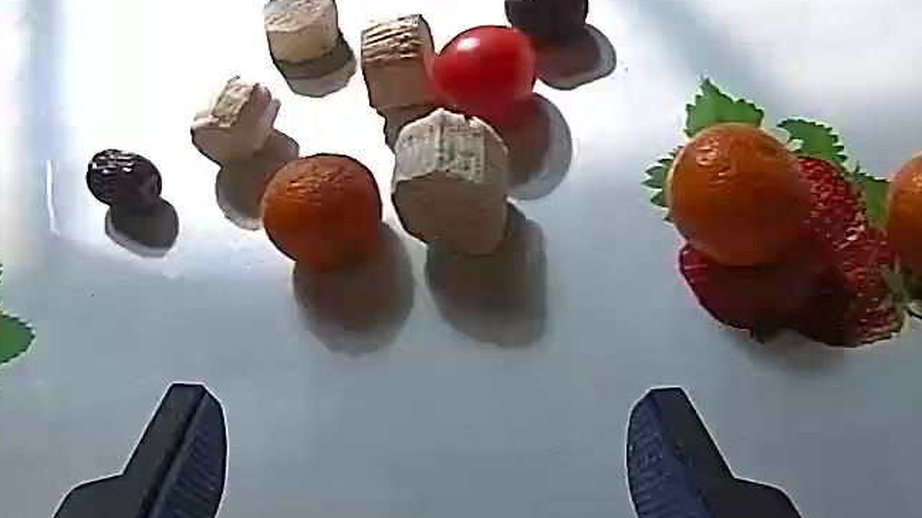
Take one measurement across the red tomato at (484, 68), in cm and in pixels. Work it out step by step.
Physical span ~ 2.8 cm
Edge pixels: (438, 53), (531, 84)
Span in the image = sqrt((531 - 438)**2 + (84 - 53)**2) = 98 px
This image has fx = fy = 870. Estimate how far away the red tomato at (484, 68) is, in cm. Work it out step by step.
Depth = focal length * physical span / span in the image = 870 * 2.8 / 98 = 24.9 cm
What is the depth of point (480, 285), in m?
0.219
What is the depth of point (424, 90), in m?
0.260
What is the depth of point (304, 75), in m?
0.292
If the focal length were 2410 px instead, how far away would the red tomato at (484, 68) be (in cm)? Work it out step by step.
Depth = focal length * physical span / span in the image = 2410 * 2.8 / 98 = 68.9 cm
